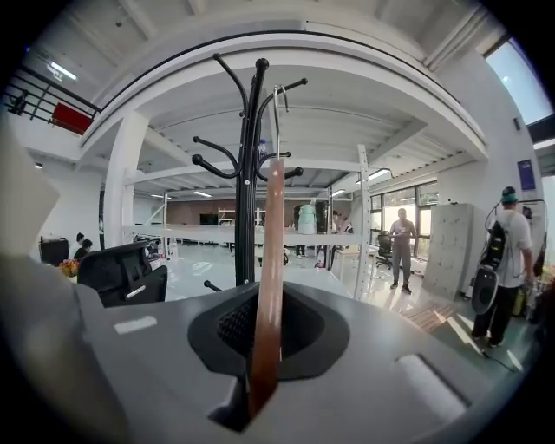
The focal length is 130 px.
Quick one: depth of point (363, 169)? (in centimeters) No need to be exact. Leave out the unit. 67
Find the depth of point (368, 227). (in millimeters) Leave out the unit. 669
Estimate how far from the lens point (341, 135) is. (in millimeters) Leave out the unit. 1801
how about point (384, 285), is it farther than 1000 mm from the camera Yes.
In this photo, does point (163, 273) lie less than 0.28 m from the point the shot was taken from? No.
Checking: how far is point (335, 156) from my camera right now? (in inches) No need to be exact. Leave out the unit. 100
